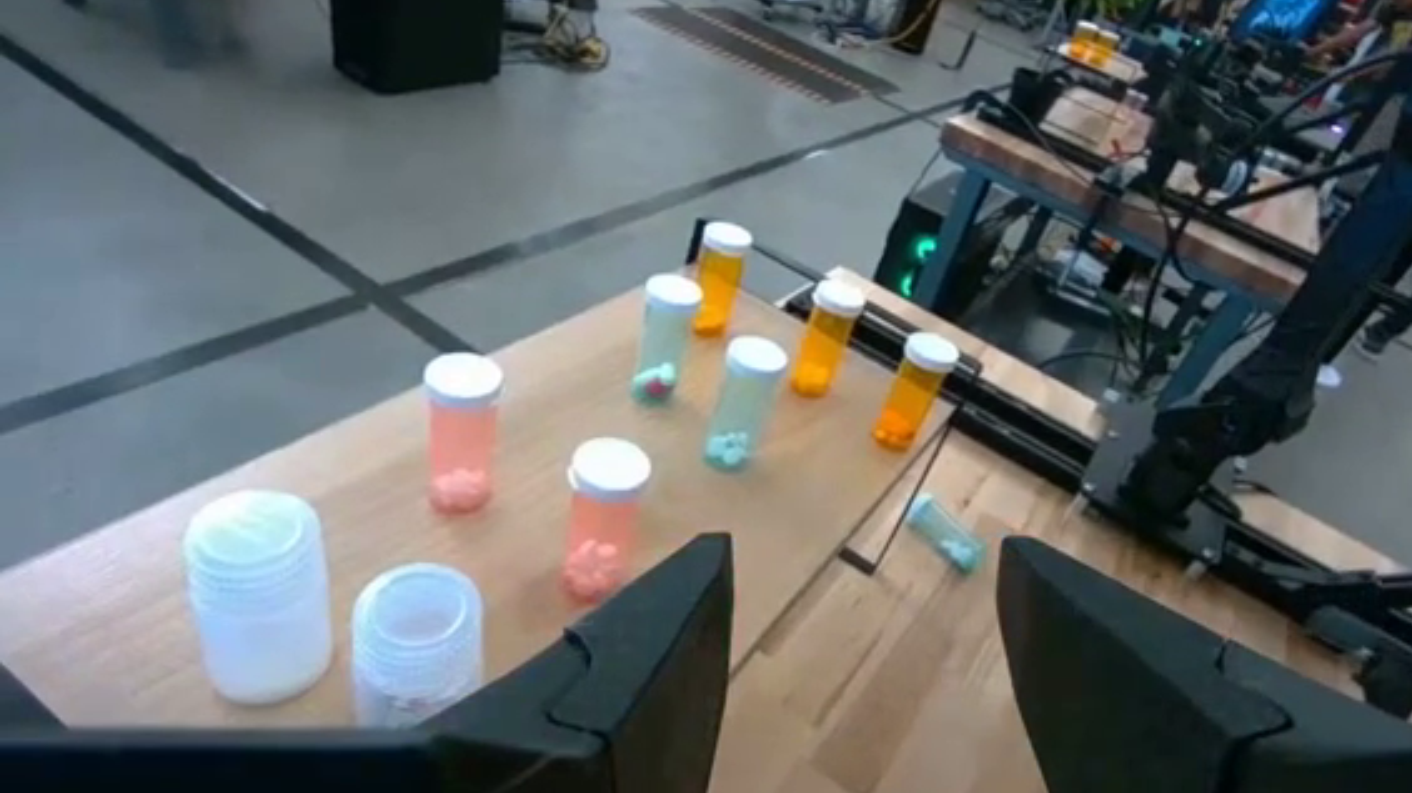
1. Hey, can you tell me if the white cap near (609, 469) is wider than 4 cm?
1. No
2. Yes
1.
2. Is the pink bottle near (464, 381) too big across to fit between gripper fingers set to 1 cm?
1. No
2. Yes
2.
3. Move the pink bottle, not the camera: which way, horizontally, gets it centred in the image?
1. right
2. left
1.
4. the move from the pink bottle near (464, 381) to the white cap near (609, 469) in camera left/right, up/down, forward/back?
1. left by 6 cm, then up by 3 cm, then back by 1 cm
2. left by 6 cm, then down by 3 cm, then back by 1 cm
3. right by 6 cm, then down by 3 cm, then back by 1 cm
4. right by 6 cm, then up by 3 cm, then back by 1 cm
3.
